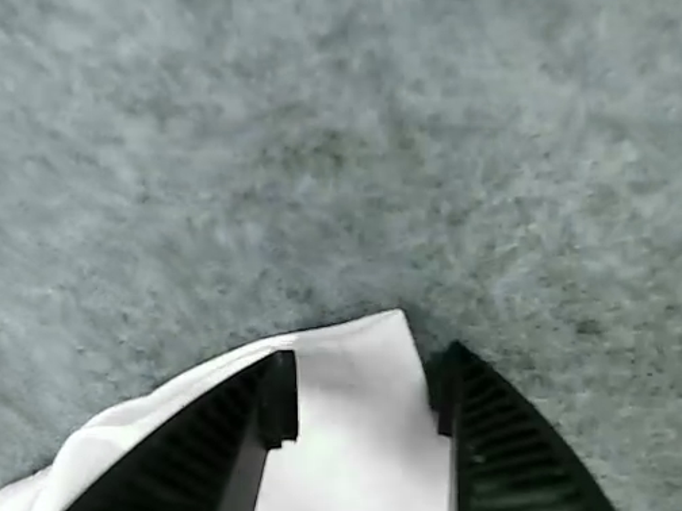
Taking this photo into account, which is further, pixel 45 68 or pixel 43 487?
pixel 43 487

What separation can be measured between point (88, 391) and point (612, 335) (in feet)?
0.370

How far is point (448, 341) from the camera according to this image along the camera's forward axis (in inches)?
4.70

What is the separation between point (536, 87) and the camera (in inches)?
3.60

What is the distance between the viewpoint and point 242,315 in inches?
4.81

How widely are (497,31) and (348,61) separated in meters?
0.021

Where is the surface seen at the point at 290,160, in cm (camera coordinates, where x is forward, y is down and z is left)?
(10.2, -1.6, 0.8)

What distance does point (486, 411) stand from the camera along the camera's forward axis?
10.6 cm

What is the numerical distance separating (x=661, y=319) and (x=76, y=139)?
0.353 ft

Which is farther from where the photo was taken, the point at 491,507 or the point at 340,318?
the point at 340,318

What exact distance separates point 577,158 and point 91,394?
115 mm

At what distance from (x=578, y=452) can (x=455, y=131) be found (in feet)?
0.256

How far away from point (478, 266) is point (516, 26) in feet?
0.132

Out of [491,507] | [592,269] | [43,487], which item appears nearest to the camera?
[491,507]

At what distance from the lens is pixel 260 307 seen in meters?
0.120

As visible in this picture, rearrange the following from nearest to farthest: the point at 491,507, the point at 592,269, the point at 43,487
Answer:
the point at 491,507 < the point at 592,269 < the point at 43,487

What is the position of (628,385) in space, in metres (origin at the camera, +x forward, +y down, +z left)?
(0.121, 0.025, -0.056)

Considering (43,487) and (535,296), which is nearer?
(535,296)

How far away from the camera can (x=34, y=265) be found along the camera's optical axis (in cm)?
12.2

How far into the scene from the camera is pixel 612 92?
3.58 inches

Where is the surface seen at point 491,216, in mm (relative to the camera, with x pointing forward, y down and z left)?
(104, -6, -25)

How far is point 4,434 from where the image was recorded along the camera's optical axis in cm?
15.6

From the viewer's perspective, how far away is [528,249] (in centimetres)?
10.6
